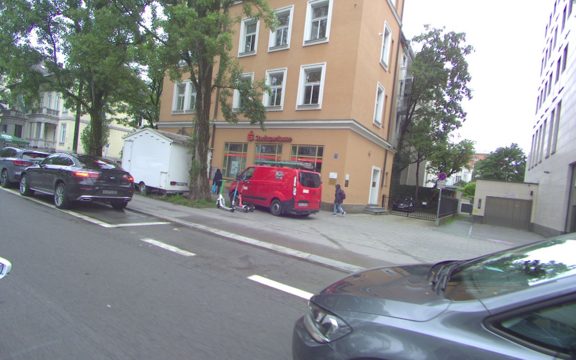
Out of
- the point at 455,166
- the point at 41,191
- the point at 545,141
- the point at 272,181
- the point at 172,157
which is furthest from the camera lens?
the point at 455,166

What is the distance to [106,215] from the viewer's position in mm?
8407

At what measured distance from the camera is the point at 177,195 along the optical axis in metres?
15.7

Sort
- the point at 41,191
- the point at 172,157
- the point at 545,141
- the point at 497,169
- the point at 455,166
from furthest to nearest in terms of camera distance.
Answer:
1. the point at 497,169
2. the point at 455,166
3. the point at 545,141
4. the point at 172,157
5. the point at 41,191

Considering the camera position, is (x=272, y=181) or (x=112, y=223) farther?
(x=272, y=181)

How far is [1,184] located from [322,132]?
14.4m

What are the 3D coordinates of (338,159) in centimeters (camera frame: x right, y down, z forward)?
(273, -150, 1631)

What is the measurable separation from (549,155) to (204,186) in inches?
868

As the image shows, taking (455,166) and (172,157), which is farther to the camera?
(455,166)

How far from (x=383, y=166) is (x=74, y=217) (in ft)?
61.4

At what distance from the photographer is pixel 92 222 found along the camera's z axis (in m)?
7.32

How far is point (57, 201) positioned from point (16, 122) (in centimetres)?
4854

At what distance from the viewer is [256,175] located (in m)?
13.2

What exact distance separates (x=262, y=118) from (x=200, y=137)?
9.90 feet

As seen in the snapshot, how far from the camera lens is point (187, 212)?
10.5 meters

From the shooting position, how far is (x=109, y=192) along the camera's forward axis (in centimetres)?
876

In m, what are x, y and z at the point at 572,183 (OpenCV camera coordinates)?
(14.16, -0.23, 14.80)

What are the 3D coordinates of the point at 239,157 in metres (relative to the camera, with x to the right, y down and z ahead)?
(-3.56, -2.09, 21.34)

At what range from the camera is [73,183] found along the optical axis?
8.21m

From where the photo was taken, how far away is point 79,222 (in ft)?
23.6

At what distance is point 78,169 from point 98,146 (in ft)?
39.6

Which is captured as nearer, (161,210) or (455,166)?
(161,210)

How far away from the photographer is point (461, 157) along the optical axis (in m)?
31.3
